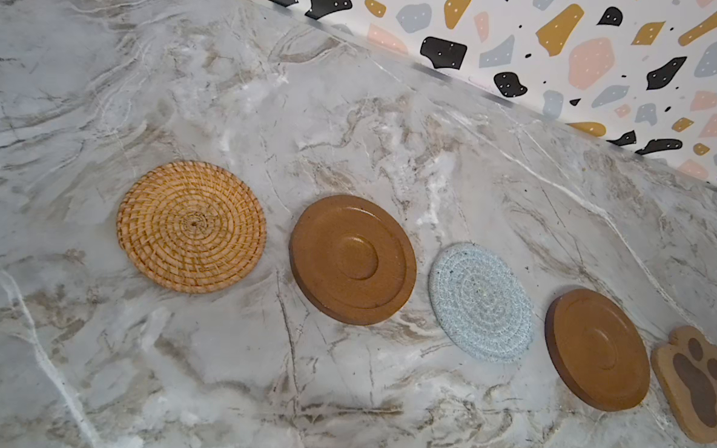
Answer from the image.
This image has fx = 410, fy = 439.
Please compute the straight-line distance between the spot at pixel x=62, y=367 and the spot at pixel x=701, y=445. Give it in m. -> 0.545 metres
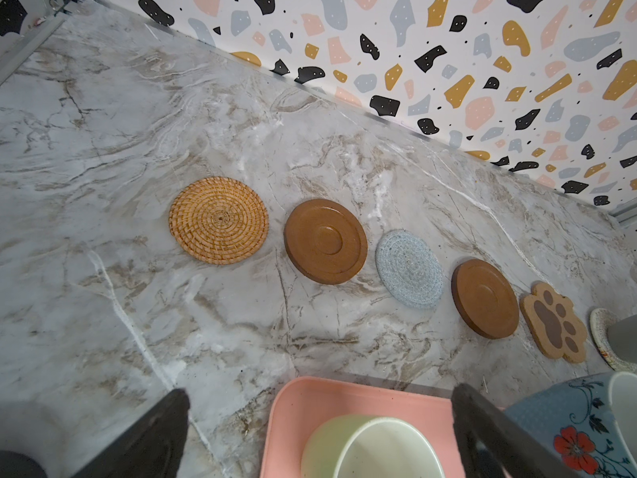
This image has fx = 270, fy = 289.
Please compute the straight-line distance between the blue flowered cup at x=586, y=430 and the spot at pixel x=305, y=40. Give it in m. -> 0.538 metres
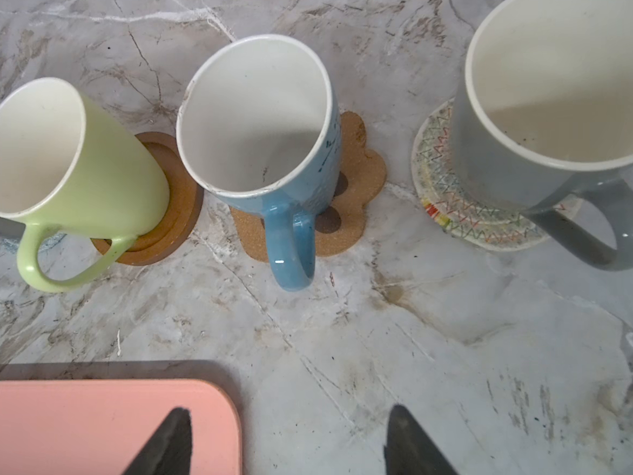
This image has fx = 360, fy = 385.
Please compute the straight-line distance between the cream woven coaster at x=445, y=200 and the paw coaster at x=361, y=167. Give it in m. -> 0.061 metres
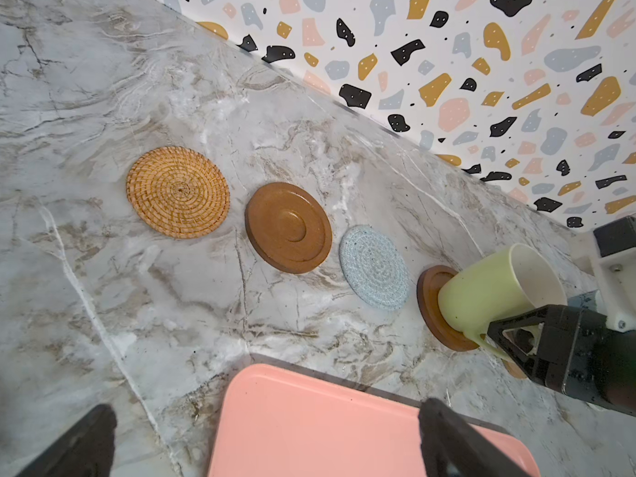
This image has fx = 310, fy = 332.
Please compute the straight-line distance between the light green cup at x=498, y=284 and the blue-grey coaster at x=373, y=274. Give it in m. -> 0.128 metres
